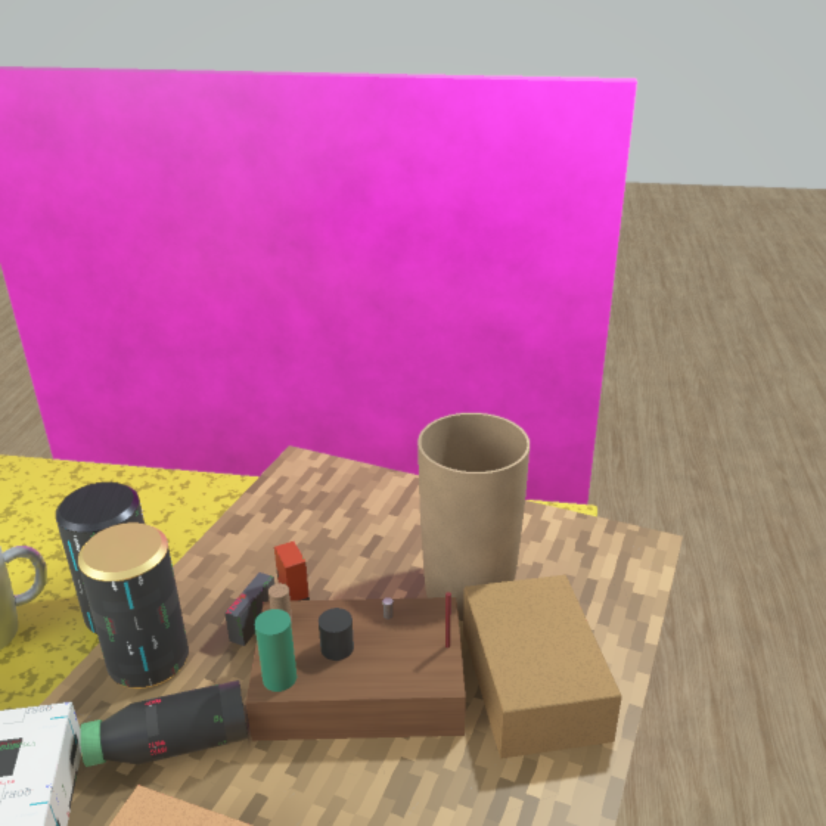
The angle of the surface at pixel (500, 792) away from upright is 90 deg.
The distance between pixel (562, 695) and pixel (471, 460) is 22.4cm.
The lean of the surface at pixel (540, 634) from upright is 90 deg.
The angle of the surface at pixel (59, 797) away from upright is 0 deg.
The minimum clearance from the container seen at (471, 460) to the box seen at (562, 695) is 0.6cm.
